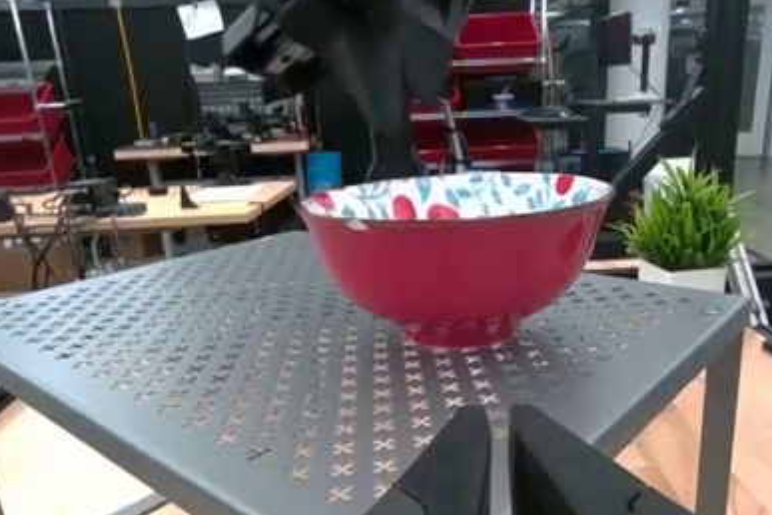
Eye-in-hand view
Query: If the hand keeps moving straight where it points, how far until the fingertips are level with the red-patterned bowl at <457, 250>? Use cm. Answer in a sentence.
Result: The fingertips would draw even with the red-patterned bowl at <457, 250> after a forward move of 10.4 centimeters.
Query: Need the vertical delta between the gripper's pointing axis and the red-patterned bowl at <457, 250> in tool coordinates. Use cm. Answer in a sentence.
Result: For the arm to point straight at the red-patterned bowl at <457, 250>, its up/down shift in the gripper's own frame is 0.8 centimeters up.
